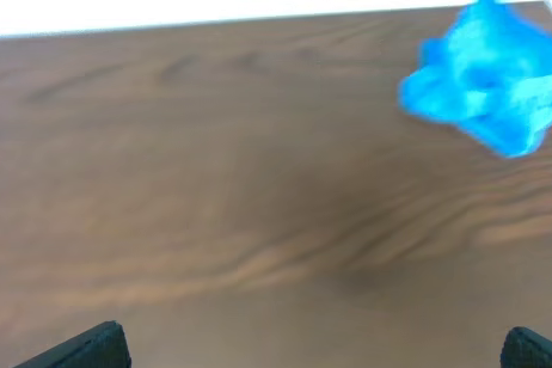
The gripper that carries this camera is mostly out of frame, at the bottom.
* **the blue cloth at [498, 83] offset left or right of the gripper:** right by 19.5 cm
